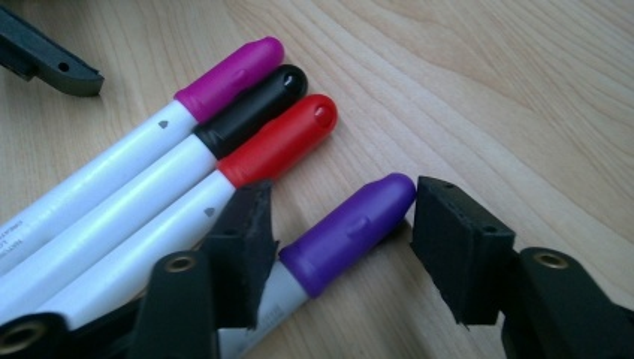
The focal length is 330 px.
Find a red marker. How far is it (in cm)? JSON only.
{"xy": [280, 141], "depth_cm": 10.7}
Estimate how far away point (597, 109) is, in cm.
12.8
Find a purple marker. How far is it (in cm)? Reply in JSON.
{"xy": [347, 231], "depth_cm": 9.6}
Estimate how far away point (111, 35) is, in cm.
15.3
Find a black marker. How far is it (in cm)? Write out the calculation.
Location: (250, 108)
Endpoints: (136, 177), (161, 210)
Apparent size = √((161 − 136)² + (210 − 177)²) = 41 px
Real size ≈ 1.4 cm
Depth = focal length × real size / apparent size = 330 × 1.4 / 41 = 11.3 cm
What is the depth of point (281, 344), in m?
0.096
